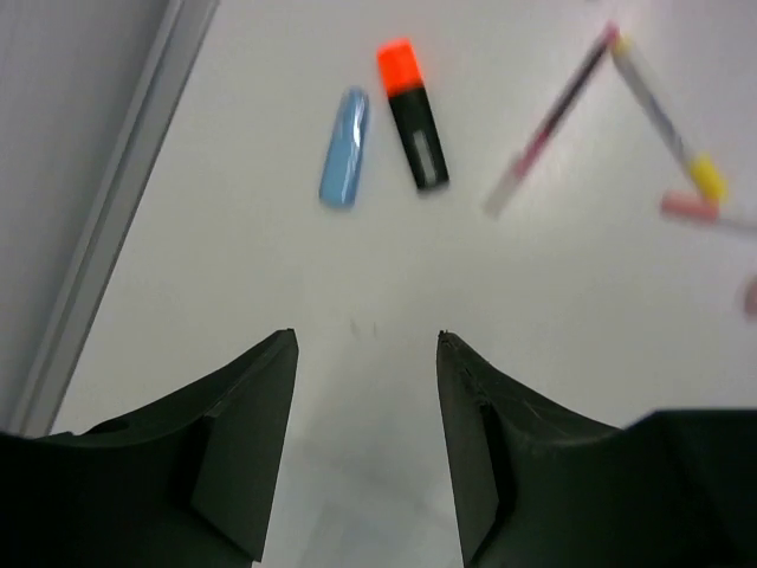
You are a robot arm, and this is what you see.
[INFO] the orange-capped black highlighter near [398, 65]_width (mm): 25
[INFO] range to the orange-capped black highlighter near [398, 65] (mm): 321
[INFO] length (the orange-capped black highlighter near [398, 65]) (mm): 109
